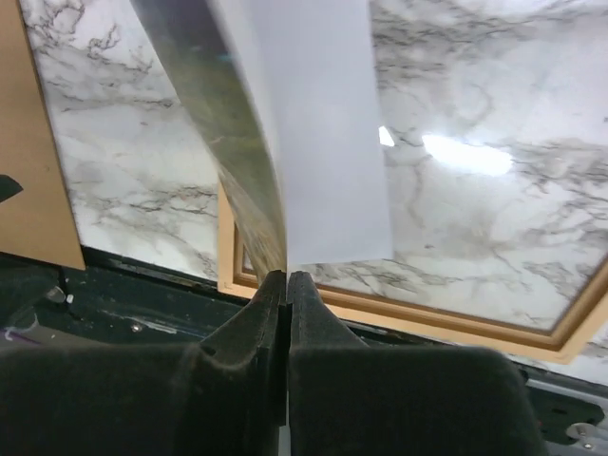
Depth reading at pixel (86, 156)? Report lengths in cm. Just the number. 32.3
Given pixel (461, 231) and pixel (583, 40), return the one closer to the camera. pixel (583, 40)
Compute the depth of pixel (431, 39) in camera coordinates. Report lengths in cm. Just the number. 23.5
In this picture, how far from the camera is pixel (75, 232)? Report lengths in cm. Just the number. 37.2
